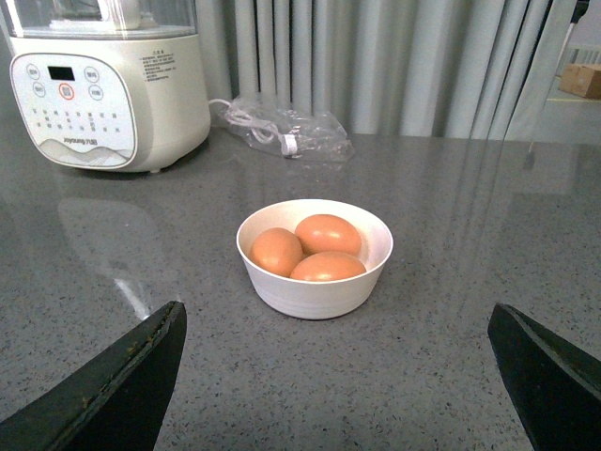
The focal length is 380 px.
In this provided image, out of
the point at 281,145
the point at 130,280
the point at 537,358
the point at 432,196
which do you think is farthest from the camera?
the point at 281,145

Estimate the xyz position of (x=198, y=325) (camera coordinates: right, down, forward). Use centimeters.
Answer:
(-7.3, 6.8, 26.5)

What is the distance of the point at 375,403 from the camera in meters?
0.214

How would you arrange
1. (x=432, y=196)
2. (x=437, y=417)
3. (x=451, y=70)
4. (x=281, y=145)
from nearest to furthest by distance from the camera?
(x=437, y=417) < (x=432, y=196) < (x=281, y=145) < (x=451, y=70)

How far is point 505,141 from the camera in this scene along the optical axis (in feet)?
2.168

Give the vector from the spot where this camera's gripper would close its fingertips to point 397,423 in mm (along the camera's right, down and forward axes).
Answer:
(45, 83, 103)

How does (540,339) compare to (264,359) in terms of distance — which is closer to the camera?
(540,339)

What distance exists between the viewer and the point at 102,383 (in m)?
0.068

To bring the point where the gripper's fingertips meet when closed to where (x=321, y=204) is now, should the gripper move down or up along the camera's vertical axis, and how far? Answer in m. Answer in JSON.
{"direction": "up", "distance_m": 0.045}

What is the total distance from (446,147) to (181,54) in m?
0.435

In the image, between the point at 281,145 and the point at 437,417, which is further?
the point at 281,145

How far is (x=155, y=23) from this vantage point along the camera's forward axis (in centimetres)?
48.2

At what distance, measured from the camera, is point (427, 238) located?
0.373m

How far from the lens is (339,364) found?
238mm

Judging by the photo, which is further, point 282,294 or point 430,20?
point 430,20

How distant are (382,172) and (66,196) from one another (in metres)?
0.409

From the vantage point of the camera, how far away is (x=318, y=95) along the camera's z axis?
66.2 centimetres

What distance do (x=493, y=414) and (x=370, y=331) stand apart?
8.7 centimetres

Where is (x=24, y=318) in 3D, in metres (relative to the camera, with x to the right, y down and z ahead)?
(-0.202, 0.064, 0.270)

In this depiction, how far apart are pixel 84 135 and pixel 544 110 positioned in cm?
76.7

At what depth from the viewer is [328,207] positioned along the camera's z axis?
0.331 meters

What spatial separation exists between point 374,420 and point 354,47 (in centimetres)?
60.3

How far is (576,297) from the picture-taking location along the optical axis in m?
0.297

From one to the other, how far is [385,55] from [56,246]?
0.564m

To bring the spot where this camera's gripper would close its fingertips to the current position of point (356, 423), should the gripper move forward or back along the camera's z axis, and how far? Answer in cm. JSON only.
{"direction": "forward", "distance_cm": 10.3}

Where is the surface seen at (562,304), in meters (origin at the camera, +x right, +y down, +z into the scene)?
(0.204, 0.058, 0.289)

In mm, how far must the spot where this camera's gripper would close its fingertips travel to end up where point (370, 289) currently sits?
180
